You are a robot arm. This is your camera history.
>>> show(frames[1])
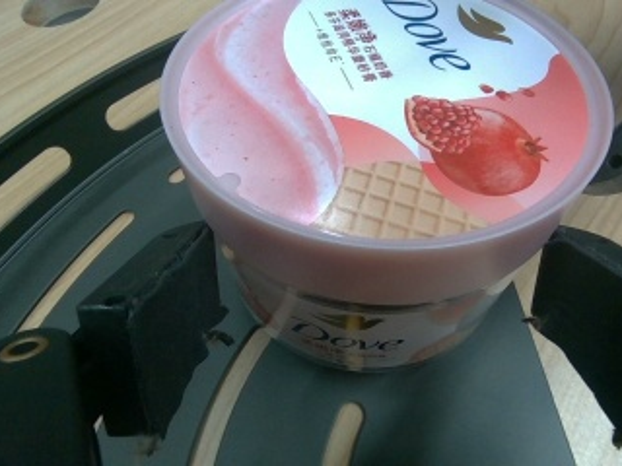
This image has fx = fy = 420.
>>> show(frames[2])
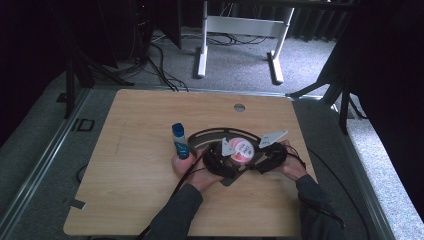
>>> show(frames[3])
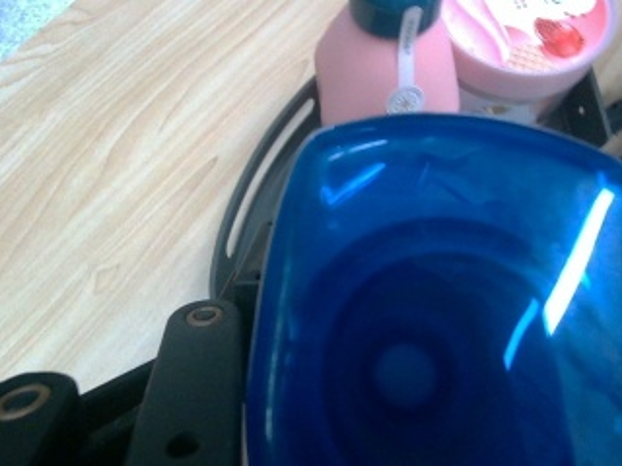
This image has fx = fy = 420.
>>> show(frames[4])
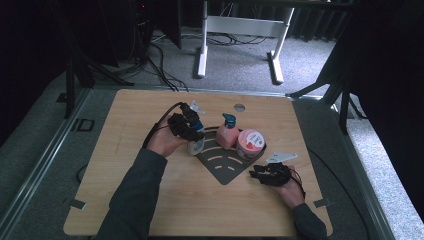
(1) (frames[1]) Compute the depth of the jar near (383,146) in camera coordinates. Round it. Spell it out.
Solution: seven centimetres
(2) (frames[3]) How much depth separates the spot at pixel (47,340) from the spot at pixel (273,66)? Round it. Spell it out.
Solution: five centimetres
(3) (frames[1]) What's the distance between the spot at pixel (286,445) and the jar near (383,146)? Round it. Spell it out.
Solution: ten centimetres
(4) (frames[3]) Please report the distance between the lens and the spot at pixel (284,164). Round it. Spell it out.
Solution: twenty-eight centimetres
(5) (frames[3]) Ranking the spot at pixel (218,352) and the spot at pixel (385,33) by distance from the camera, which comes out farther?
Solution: the spot at pixel (385,33)
